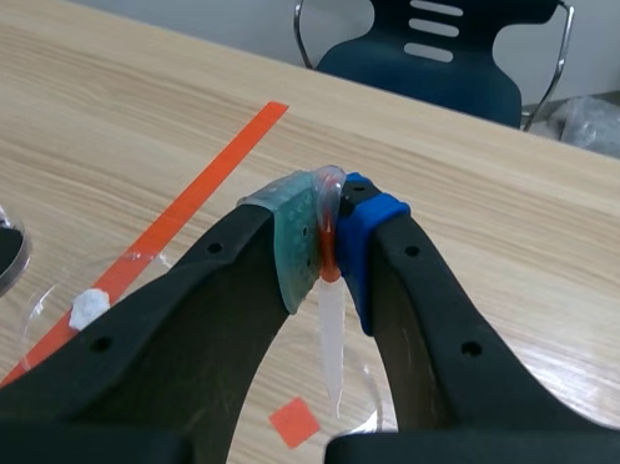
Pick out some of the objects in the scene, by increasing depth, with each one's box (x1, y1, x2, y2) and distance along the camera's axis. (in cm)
1. orange square sticker: [269, 397, 321, 449]; 25.3 cm
2. white cotton ball: [69, 288, 111, 331]; 27.4 cm
3. clear petri dish: [19, 253, 171, 370]; 28.3 cm

